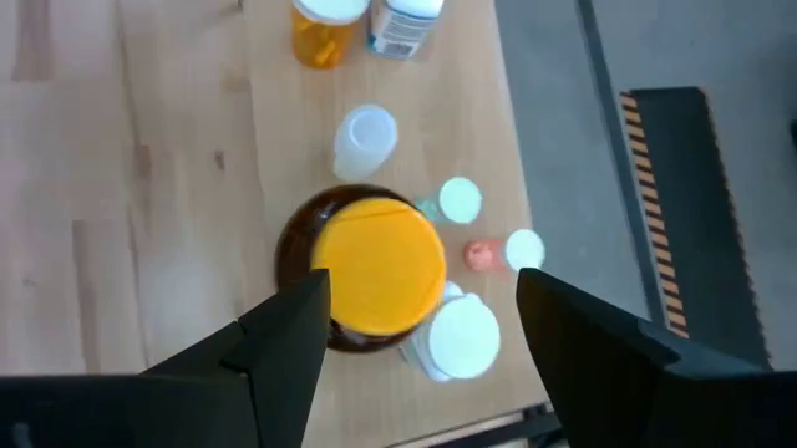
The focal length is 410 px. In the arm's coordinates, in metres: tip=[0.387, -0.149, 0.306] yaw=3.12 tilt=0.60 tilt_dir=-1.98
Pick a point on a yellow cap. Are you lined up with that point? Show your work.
Yellow cap: at (377, 249)
Spot straight below the gripper: (403, 295)
Offset right in the picture ≈ -0.009 m
Offset up in the picture ≈ 0.015 m
Picture right, in the arm's axes = (cos(yaw), sin(yaw)) = (cos(3.12), sin(3.12)) = (-1.000, 0.022)
Picture up, in the arm's axes = (-sin(yaw), cos(yaw)) = (-0.022, -1.000)
Move = offset right · picture right + offset up · picture up = -0.009 · (-1.000, 0.022) + 0.015 · (-0.022, -1.000) = (0.009, -0.015) m
Target = tip + move = (0.387, -0.149) + (0.009, -0.015) = (0.396, -0.164) m
Length of the move = √(0.009² + (-0.015)²) = 0.017 m
Lined up (within 0.02 m)? 0.017 < 0.02, so yes
